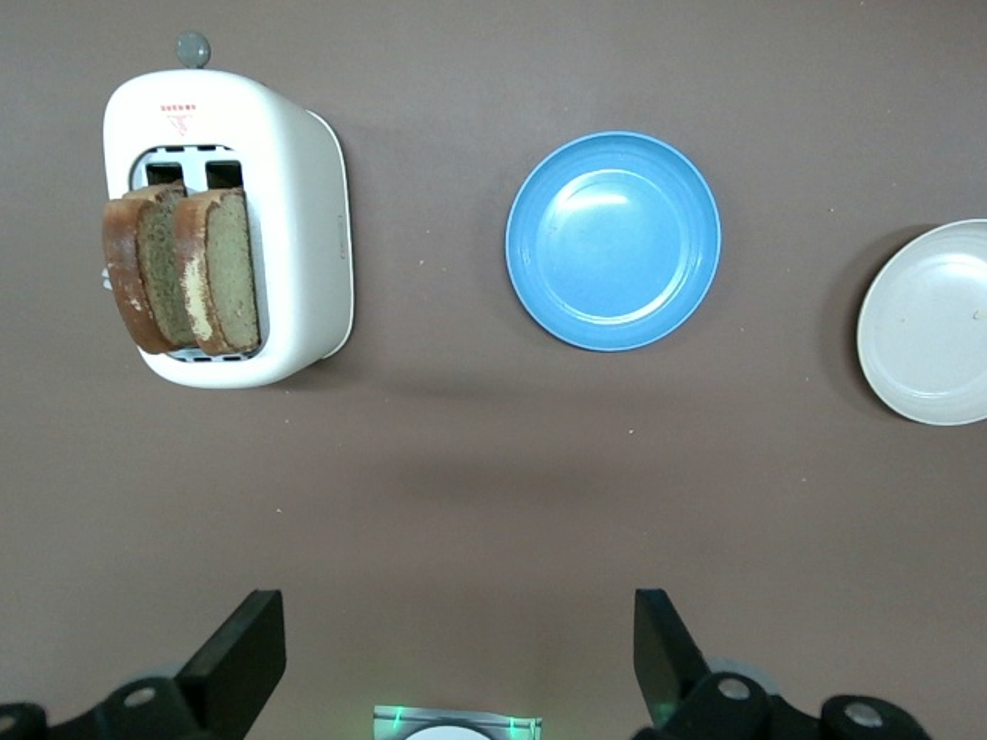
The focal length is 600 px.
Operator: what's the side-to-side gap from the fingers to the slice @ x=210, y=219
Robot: Left by 16.4 cm.
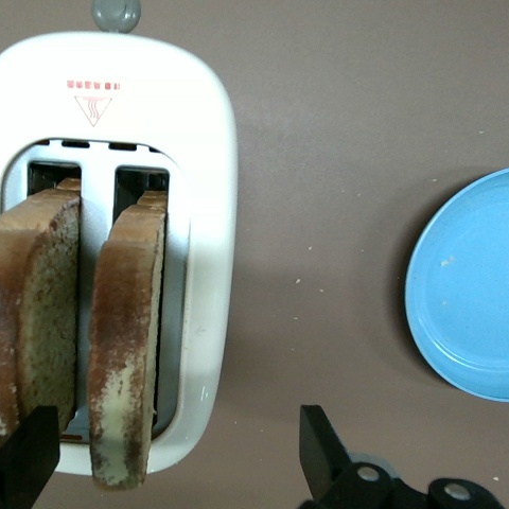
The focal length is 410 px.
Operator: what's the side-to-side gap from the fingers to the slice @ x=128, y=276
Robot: Left by 1.4 cm.
